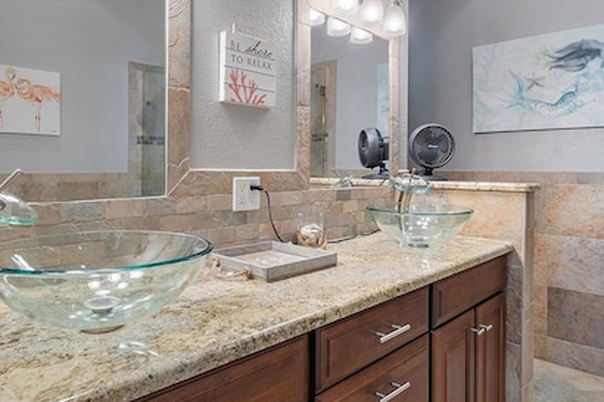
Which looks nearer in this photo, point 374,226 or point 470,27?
point 374,226

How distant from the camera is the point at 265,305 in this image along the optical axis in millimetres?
1058

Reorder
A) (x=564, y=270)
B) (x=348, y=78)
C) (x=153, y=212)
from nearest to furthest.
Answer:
(x=153, y=212) < (x=348, y=78) < (x=564, y=270)

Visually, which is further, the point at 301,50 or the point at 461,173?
the point at 461,173

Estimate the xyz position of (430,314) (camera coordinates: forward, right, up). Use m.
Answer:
(1.43, 0.40, -0.34)

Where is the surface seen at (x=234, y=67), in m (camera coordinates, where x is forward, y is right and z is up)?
(1.55, -0.24, 0.47)

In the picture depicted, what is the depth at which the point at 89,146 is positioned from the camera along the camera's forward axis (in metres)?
1.26

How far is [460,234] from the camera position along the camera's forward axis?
2062mm

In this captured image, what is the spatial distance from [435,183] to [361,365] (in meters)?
1.19

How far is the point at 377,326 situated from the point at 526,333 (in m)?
1.13

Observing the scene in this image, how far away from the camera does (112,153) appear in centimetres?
130

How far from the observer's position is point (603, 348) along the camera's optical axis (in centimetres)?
269

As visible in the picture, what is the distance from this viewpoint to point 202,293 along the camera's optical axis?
1.14 m

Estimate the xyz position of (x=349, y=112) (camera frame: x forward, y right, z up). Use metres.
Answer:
(2.12, 0.23, 0.43)

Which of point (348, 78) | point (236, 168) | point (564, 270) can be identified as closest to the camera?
point (236, 168)

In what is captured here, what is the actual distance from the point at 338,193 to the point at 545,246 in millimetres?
1634

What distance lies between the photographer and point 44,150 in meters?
1.18

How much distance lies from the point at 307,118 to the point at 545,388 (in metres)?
2.05

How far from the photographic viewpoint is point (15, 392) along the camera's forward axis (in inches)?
26.0

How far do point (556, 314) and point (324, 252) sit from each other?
206 cm

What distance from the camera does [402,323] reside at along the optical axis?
1.30 m

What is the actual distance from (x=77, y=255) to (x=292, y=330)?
59cm

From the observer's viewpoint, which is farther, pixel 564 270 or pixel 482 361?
pixel 564 270
